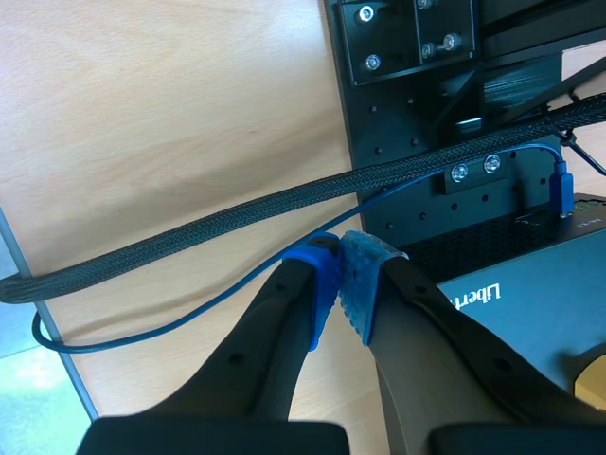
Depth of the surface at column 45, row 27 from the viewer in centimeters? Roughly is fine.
roughly 22 cm

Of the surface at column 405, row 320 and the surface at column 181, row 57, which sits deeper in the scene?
the surface at column 181, row 57

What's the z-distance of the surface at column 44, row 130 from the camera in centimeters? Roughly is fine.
roughly 23 cm

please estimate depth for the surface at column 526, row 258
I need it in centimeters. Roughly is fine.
roughly 25 cm

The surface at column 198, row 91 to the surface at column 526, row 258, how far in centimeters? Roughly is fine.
roughly 25 cm

